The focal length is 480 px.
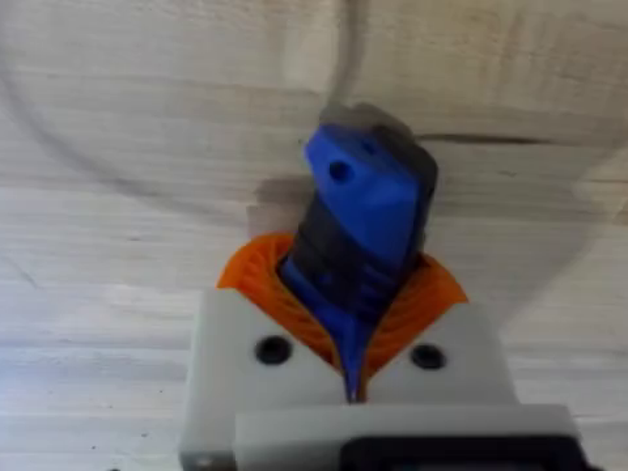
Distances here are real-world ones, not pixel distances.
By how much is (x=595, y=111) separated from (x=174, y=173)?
0.153 metres

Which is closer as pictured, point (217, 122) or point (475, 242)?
point (217, 122)

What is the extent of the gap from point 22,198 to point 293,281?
0.344 feet

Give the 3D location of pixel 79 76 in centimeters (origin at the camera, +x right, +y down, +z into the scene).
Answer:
(-7.4, -5.1, 15.6)

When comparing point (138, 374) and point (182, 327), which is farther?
point (138, 374)

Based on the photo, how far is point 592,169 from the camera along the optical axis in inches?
7.00

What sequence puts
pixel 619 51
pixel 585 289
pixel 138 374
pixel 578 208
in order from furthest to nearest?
1. pixel 138 374
2. pixel 585 289
3. pixel 578 208
4. pixel 619 51

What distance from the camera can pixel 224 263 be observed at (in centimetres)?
20.4

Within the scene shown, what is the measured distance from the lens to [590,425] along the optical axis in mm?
286

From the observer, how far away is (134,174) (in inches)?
7.02

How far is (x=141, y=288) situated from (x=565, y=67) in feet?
0.611

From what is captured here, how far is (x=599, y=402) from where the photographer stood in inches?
10.69

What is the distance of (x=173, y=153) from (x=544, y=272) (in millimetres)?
165

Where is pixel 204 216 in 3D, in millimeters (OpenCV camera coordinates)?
(-42, -7, 190)

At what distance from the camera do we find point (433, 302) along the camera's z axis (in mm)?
157

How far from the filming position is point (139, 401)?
0.261 meters

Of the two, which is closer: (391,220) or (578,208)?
(391,220)

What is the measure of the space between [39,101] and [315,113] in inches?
3.54

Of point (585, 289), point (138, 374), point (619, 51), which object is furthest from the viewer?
point (138, 374)

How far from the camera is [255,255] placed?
18.2 centimetres

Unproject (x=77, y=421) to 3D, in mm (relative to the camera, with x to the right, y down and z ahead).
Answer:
(-128, 102, 271)

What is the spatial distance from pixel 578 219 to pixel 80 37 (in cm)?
19.4

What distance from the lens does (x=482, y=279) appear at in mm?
212
